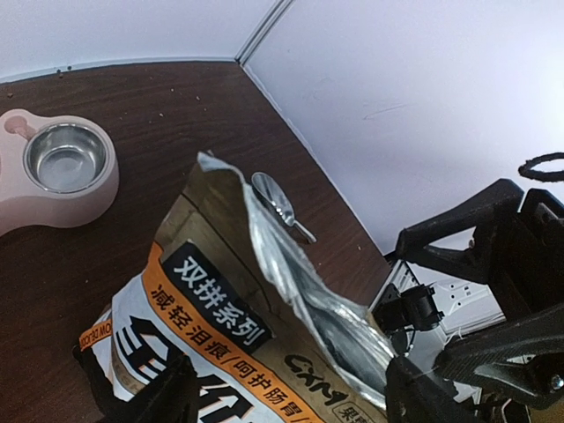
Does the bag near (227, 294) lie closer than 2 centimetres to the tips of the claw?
no

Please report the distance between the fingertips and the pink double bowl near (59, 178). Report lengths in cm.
39.3 centimetres

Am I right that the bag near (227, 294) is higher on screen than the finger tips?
yes

